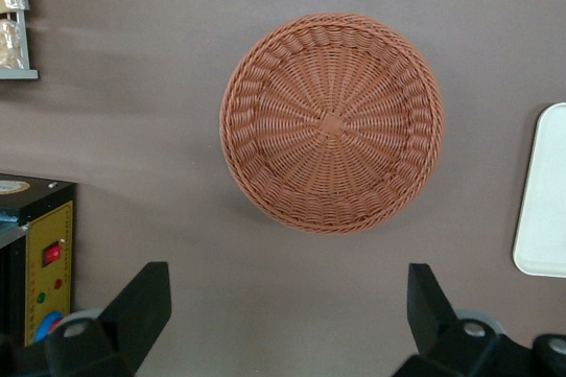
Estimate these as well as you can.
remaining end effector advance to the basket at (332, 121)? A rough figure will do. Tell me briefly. About 413 mm along the axis.
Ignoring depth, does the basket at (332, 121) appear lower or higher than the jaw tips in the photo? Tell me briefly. The basket at (332, 121) is higher in the photo.
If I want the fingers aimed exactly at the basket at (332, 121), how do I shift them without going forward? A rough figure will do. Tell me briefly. About 29 mm to the right and 9 mm up.
